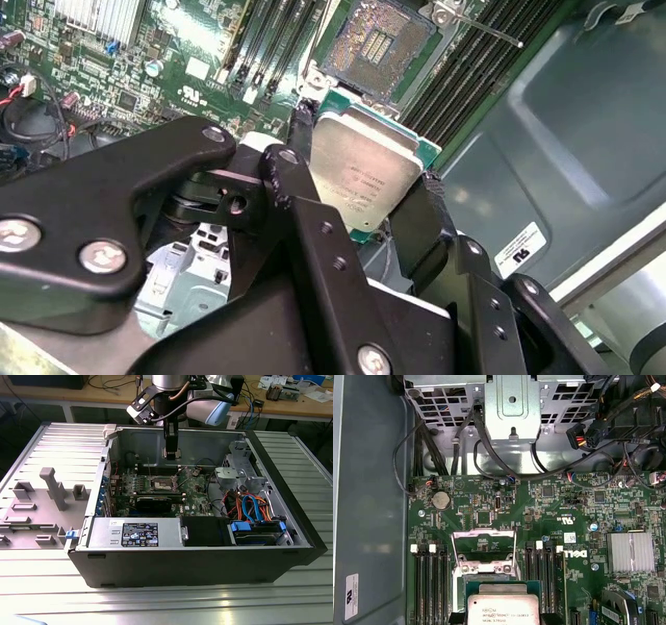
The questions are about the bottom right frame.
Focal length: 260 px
Query: please estimate depth for the finned heatsink at pixel (631, 551)
Result: 27.4 centimeters.
Query: gripper aperture needed for the finned heatsink at pixel (631, 551)?
Result: 4.7 centimeters.
Query: Tell me how far into the scene the drive cage at pixel (512, 391) sits, measured from the camera.
Result: 22.3 centimeters.
